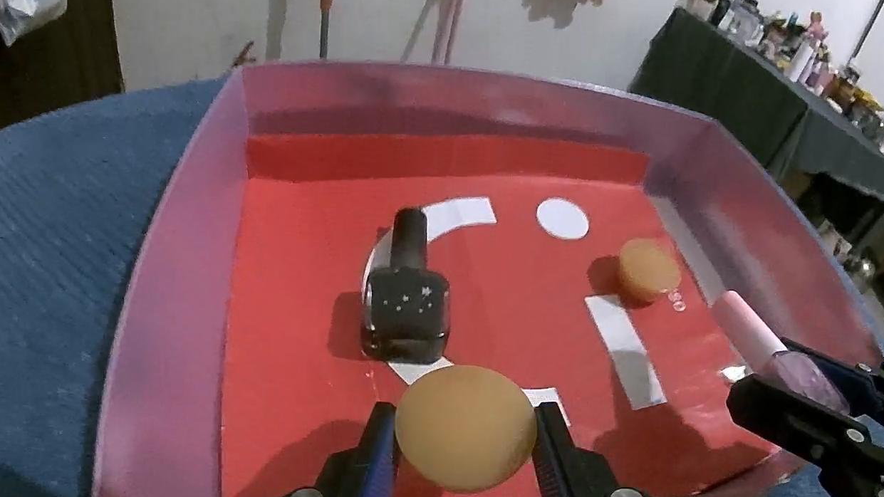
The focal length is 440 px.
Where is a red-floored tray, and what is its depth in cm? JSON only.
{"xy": [168, 248], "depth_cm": 11.6}
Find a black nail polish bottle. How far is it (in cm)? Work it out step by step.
Pixel: (407, 294)
Endpoints: (362, 285), (449, 285)
Span in the image = 449 - 362 = 87 px
Actual span ≈ 3.5 cm
Distance from the camera = focal length × actual span / span in the image = 440 × 3.5 / 87 = 17.7 cm
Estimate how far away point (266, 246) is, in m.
0.20
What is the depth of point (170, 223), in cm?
11.7
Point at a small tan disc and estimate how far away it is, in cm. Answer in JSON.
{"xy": [647, 270], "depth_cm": 21.8}
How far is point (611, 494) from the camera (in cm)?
7.7
